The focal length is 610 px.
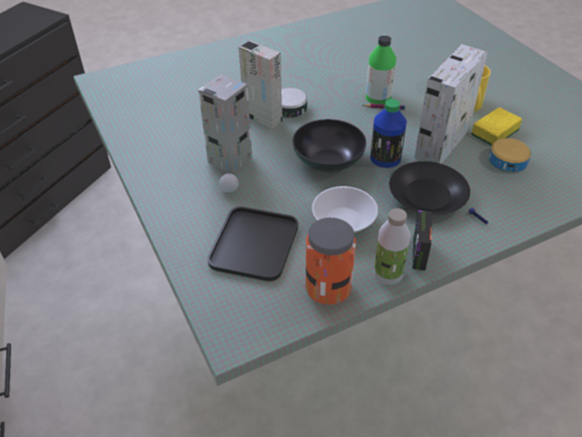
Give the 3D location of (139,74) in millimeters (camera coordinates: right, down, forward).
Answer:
(-401, -383, 1620)

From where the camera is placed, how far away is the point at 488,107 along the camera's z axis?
1.500 meters

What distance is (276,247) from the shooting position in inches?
45.95

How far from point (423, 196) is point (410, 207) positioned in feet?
0.204

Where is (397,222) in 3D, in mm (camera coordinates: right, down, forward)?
(176, 6, 1009)

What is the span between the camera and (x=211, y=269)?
44.63 inches

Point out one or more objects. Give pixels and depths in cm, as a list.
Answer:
- can [509, 155]: 130.9 cm
- bowl [346, 206]: 124.3 cm
- jar [329, 260]: 98.4 cm

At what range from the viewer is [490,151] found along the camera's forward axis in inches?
52.62

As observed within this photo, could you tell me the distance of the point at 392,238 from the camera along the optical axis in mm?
1027

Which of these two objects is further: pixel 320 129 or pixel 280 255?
pixel 320 129

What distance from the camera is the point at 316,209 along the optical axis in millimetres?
1211

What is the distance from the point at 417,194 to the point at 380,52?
0.377m

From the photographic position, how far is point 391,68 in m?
1.444

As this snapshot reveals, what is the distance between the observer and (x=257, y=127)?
4.751 feet

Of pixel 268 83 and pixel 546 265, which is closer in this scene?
pixel 268 83

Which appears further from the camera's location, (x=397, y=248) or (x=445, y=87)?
(x=445, y=87)

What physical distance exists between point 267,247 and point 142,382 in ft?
2.894

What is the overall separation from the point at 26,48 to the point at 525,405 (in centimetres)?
187.6
